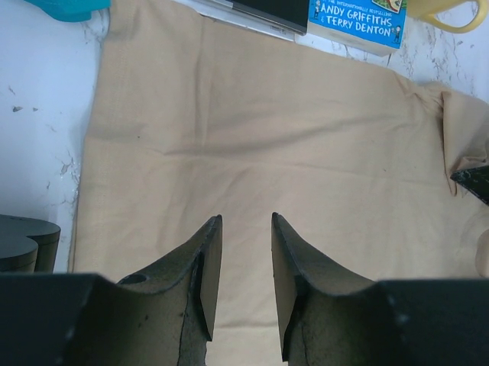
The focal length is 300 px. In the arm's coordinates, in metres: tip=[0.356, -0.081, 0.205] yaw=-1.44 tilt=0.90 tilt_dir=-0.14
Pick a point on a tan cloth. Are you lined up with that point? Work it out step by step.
Tan cloth: pixel (241, 125)
Going straight down, the gripper lands at: (192, 197)
Offset right in the image ≈ 0.056 m
Offset up in the image ≈ 0.081 m
Image right, in the arm's axes = (cos(yaw), sin(yaw)) = (cos(-1.44), sin(-1.44)) = (0.130, -0.991)
Image up, in the arm's axes = (-sin(yaw), cos(yaw)) = (0.991, 0.130)
Move = offset right × image right + offset up × image up = 0.056 × (0.130, -0.991) + 0.081 × (0.991, 0.130) = (0.088, -0.045) m
New position = tip + move = (0.356, -0.081) + (0.088, -0.045) = (0.444, -0.126) m
Distance to move = √(0.088² + (-0.045)²) = 0.099 m
Lined up (within 0.02 m)? 0.099 ≥ 0.02, so no
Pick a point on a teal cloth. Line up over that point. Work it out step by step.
Teal cloth: pixel (79, 11)
Going straight down, the gripper lands at: (192, 197)
Offset right in the image ≈ -0.102 m
Offset up in the image ≈ 0.166 m
Image right, in the arm's axes = (cos(yaw), sin(yaw)) = (cos(-1.44), sin(-1.44)) = (0.130, -0.991)
Image up, in the arm's axes = (-sin(yaw), cos(yaw)) = (0.991, 0.130)
Move = offset right × image right + offset up × image up = -0.102 × (0.130, -0.991) + 0.166 × (0.991, 0.130) = (0.151, 0.123) m
New position = tip + move = (0.356, -0.081) + (0.151, 0.123) = (0.507, 0.042) m
Distance to move = √(0.151² + 0.123²) = 0.195 m
Lined up already (within 0.02 m)? 0.195 ≥ 0.02, so no
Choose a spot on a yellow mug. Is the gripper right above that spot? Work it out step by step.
Yellow mug: pixel (418, 11)
Going straight down, the gripper lands at: (192, 197)
Offset right in the image ≈ 0.290 m
Offset up in the image ≈ 0.239 m
Image right, in the arm's axes = (cos(yaw), sin(yaw)) = (cos(-1.44), sin(-1.44)) = (0.130, -0.991)
Image up, in the arm's axes = (-sin(yaw), cos(yaw)) = (0.991, 0.130)
Move = offset right × image right + offset up × image up = 0.290 × (0.130, -0.991) + 0.239 × (0.991, 0.130) = (0.275, -0.256) m
New position = tip + move = (0.356, -0.081) + (0.275, -0.256) = (0.631, -0.337) m
Distance to move = √(0.275² + (-0.256)²) = 0.376 m
Lined up (within 0.02 m)? 0.376 ≥ 0.02, so no
